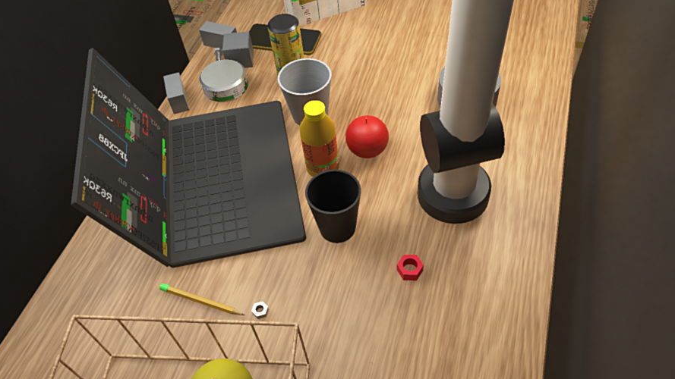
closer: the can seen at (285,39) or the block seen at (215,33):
can
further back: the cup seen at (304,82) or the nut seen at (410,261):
cup
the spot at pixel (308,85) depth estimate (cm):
102.9
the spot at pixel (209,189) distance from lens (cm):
93.5
